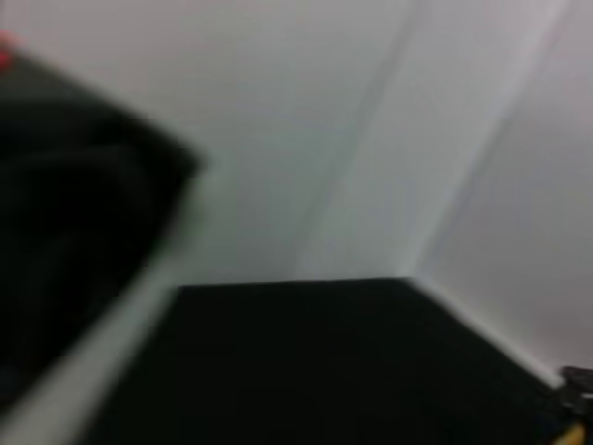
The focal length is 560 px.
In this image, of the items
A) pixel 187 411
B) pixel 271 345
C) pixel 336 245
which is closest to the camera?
pixel 187 411

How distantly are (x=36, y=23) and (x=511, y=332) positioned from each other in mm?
785

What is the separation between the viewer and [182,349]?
492mm

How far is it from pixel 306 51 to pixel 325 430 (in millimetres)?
350

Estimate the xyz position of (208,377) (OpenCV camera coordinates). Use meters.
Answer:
(-0.068, 0.128, 0.473)

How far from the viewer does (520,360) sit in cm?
88.0

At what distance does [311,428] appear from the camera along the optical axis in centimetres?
47.7

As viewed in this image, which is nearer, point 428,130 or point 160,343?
point 160,343

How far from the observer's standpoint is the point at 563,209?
85.5 cm

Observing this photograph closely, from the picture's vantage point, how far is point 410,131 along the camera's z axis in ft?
2.532

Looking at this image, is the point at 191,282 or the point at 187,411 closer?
the point at 187,411

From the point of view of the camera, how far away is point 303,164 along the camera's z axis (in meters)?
0.641

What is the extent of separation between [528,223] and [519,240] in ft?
0.096

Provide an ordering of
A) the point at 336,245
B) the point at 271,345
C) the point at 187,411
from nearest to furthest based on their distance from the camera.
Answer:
1. the point at 187,411
2. the point at 271,345
3. the point at 336,245

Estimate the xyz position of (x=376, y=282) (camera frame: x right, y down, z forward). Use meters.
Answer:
(0.140, 0.093, 0.913)

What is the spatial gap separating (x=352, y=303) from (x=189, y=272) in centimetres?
27.7

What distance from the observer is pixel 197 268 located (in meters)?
0.593

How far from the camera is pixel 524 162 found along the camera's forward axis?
0.879 meters

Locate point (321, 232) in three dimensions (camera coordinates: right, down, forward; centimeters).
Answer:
(4.2, 0.9, 74.2)

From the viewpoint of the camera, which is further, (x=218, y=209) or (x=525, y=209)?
(x=525, y=209)

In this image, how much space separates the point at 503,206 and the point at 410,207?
147 mm

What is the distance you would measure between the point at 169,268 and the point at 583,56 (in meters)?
0.685

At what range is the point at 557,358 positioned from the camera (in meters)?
0.864
